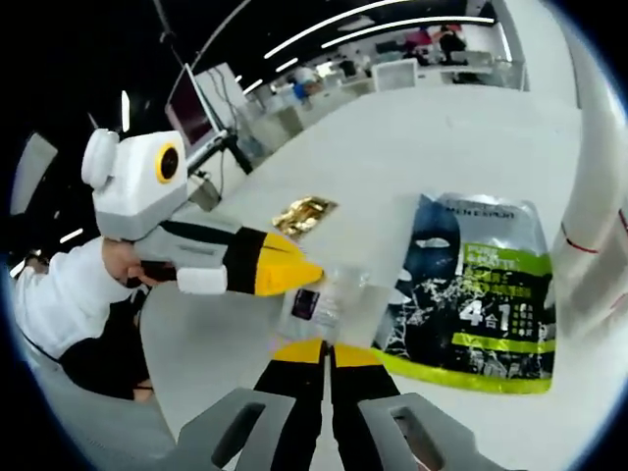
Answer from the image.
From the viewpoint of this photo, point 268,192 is 0.340 m away.
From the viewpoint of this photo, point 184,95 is 0.363 m away.
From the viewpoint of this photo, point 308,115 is 2.268 m away.
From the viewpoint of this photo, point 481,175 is 0.168 m away.
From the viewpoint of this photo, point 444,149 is 0.225 m away.
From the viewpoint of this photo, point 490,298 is 0.095 m away.
